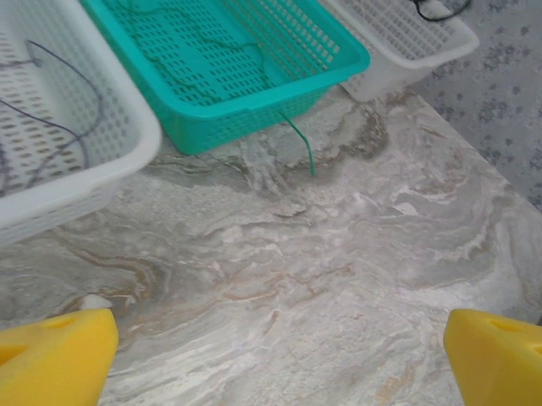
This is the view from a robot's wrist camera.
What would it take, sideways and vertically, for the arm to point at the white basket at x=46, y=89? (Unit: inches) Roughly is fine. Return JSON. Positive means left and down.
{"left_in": 10, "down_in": -1}
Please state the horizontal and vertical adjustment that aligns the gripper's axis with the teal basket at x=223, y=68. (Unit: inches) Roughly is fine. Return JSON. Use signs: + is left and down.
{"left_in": 3, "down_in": -2}
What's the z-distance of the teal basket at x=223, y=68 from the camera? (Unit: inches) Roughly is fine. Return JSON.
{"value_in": 18}
